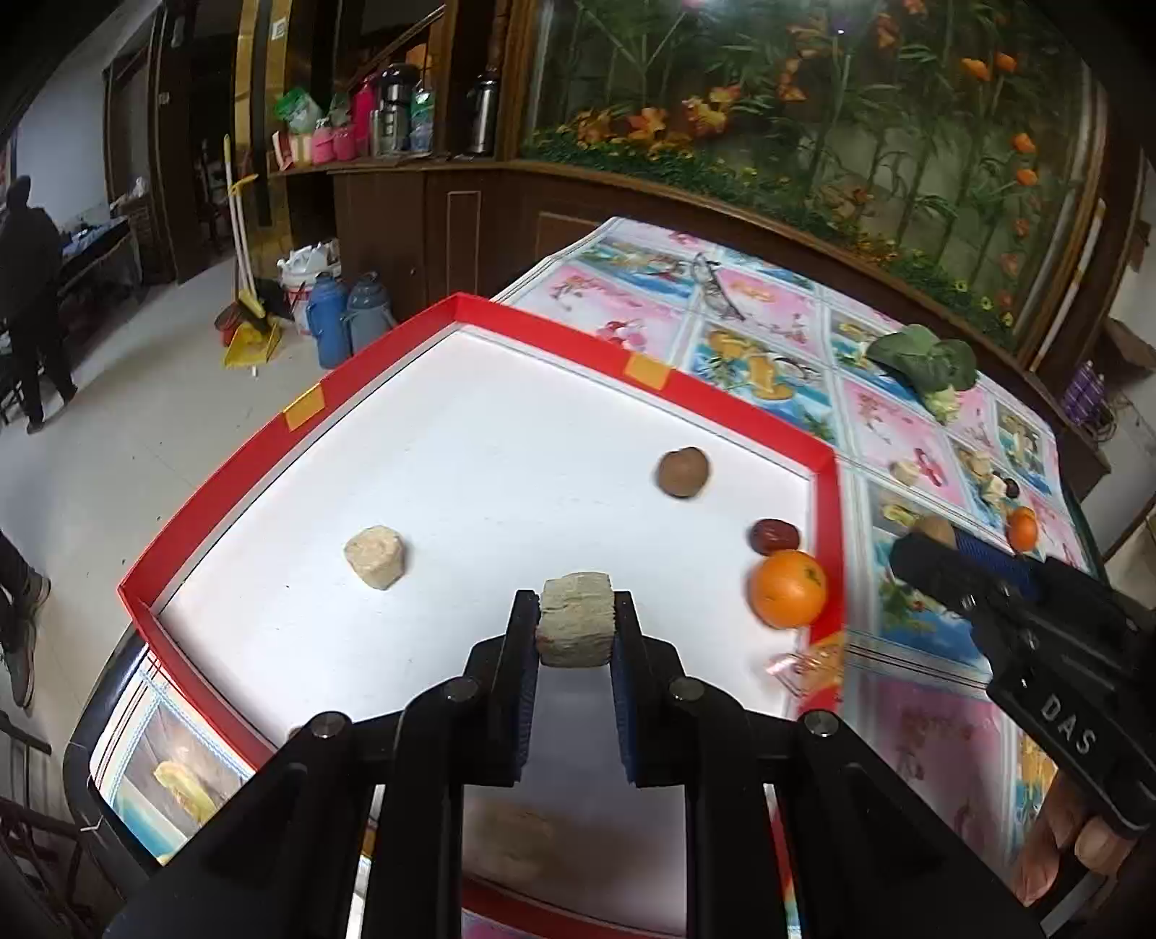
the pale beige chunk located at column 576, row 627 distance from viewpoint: 9.8 cm.
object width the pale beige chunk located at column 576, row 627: 1.7 cm.
